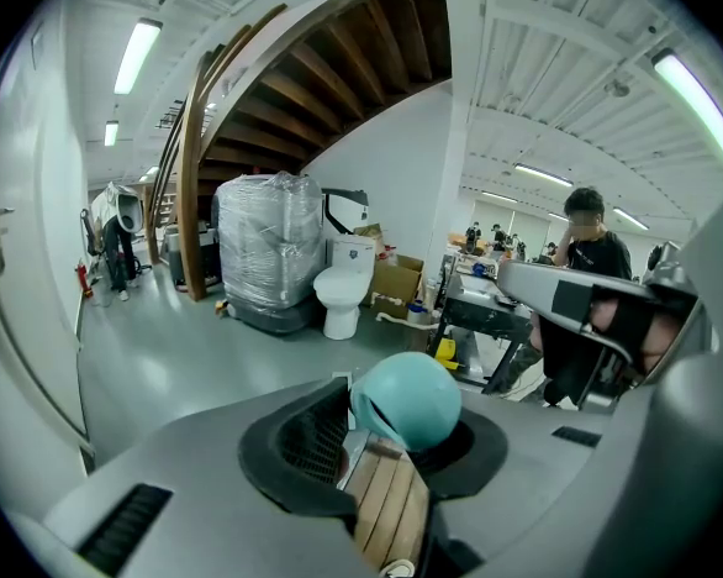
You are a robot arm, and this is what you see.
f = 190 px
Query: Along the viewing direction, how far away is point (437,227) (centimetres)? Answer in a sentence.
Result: Measured from the camera, point (437,227) is 217.9 centimetres away.
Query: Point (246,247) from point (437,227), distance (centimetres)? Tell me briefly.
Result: Straight-line distance, point (246,247) to point (437,227): 207.1 centimetres.
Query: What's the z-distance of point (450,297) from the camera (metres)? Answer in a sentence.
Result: The camera is separated from point (450,297) by 0.965 metres.
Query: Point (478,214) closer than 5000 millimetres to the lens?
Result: no
